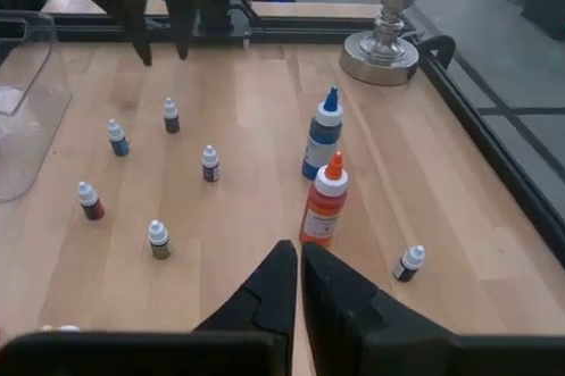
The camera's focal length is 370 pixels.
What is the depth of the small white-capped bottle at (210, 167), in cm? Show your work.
Real size ≈ 4.3 cm
Endpoints: (210, 145), (210, 181)
Apparent size = 181 - 145 = 36 px
Distance from the camera = focal length · real size / apparent size = 370 · 4.3 / 36 = 44.2 cm
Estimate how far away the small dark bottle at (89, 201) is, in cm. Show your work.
Real size ≈ 4.5 cm
Endpoints: (81, 181), (97, 219)
Apparent size = √((97 - 81)² + (219 - 181)²) = 41 px
Distance from the camera = focal length · real size / apparent size = 370 · 4.5 / 41 = 40.6 cm
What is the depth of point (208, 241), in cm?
38.9
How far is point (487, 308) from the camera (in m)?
0.35
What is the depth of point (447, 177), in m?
0.47
